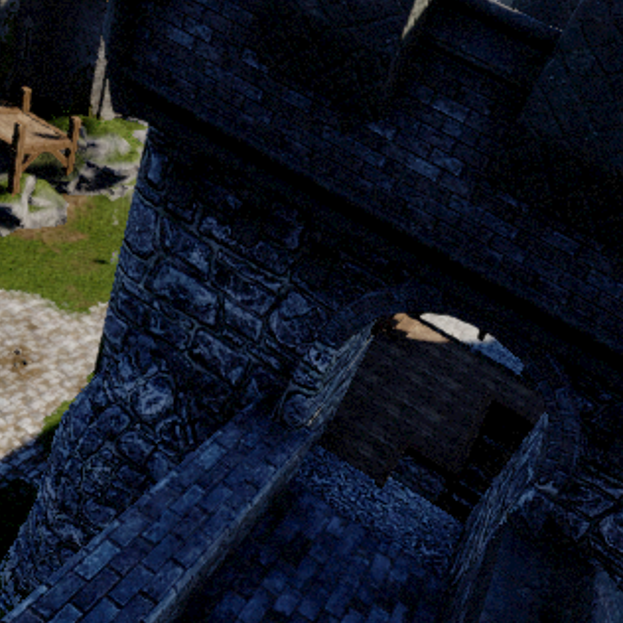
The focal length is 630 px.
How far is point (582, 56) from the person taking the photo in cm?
484

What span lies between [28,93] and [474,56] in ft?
96.6

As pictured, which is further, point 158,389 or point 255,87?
point 158,389

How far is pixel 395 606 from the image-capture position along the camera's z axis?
7.96m

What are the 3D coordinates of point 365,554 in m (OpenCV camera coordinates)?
(0.76, 3.35, 8.49)

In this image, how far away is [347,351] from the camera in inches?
335

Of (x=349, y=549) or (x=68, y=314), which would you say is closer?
(x=349, y=549)

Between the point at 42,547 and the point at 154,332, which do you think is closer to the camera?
the point at 154,332

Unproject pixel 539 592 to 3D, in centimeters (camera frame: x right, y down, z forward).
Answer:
(250, 309, 667)

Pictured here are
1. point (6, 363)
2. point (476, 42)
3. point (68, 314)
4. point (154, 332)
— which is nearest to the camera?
point (476, 42)

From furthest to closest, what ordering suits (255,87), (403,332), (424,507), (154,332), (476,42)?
(403,332) → (424,507) → (154,332) → (255,87) → (476,42)

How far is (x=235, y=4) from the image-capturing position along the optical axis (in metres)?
6.51

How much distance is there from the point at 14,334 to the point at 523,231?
2204 cm

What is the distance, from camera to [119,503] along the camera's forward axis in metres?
9.70

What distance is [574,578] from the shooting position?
23.0 feet

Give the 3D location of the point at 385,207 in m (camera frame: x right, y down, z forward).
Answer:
(0.77, -1.05, 6.50)

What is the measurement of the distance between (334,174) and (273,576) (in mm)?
4877

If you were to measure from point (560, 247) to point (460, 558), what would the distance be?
16.5 ft

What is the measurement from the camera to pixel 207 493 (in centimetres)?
711

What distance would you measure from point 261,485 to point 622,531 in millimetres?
4229

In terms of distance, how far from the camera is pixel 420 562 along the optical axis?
30.5ft

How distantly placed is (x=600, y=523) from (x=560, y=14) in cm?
1160

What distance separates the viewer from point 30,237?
94.2ft
